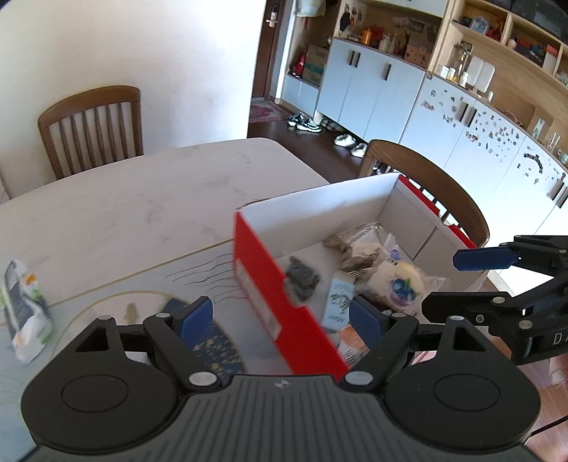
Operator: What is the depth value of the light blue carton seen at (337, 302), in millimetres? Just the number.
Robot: 296
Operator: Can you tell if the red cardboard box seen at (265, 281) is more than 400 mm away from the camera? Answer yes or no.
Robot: No.
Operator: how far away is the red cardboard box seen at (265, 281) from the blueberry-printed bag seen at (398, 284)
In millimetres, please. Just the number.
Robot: 148
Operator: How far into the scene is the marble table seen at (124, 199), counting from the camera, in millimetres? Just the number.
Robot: 398
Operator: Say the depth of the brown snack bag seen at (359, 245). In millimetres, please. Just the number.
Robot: 343
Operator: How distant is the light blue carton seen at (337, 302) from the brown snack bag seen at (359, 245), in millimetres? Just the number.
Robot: 88
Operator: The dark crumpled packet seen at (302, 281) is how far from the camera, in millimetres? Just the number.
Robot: 319
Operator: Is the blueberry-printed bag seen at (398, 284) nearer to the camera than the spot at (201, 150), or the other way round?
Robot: blueberry-printed bag seen at (398, 284)
